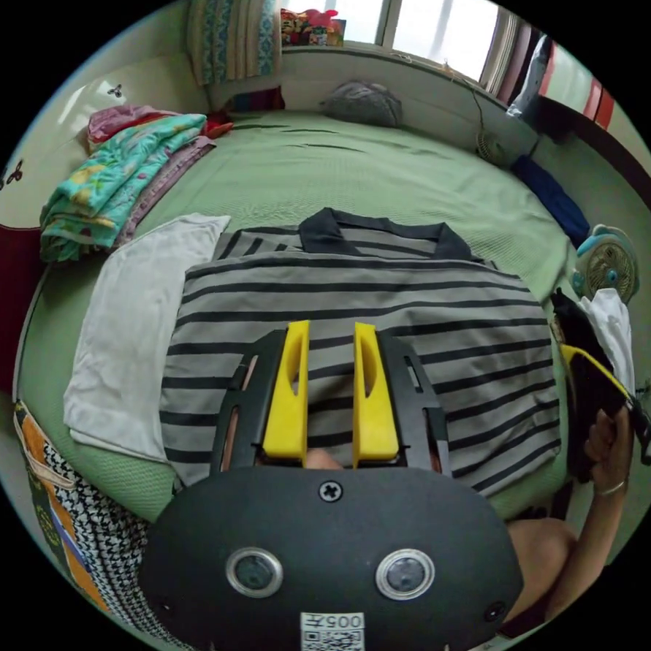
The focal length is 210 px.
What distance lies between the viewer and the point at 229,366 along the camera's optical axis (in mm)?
204

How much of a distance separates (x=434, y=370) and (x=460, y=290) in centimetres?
14.5

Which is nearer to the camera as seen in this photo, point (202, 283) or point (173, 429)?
point (173, 429)

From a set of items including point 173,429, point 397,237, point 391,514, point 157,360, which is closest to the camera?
point 391,514

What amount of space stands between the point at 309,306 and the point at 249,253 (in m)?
0.124

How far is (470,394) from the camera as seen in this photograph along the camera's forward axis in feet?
0.689

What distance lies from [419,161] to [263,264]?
74.4 cm

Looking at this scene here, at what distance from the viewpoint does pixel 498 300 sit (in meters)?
0.261

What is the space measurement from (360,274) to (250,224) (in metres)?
0.220

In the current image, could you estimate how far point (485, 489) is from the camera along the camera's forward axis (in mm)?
170

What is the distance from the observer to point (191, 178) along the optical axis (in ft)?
1.460

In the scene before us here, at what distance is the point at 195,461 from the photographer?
147mm

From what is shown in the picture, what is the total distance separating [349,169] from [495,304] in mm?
475

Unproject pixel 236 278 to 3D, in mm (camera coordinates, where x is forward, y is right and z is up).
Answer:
(245, -114, 60)

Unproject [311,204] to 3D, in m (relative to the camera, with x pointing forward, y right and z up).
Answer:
(0.361, -0.028, 0.236)

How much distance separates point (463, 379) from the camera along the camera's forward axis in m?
0.202

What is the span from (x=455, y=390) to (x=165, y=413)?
1.047 ft

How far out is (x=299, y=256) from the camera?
0.268 m

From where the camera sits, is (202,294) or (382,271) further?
(382,271)

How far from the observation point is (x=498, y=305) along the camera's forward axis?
0.257 m

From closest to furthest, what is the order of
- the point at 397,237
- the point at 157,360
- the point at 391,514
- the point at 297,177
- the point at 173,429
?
the point at 391,514
the point at 173,429
the point at 157,360
the point at 397,237
the point at 297,177

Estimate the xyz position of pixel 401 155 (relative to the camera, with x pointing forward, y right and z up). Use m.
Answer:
(0.571, 0.270, 0.628)

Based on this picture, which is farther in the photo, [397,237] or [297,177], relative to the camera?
[297,177]
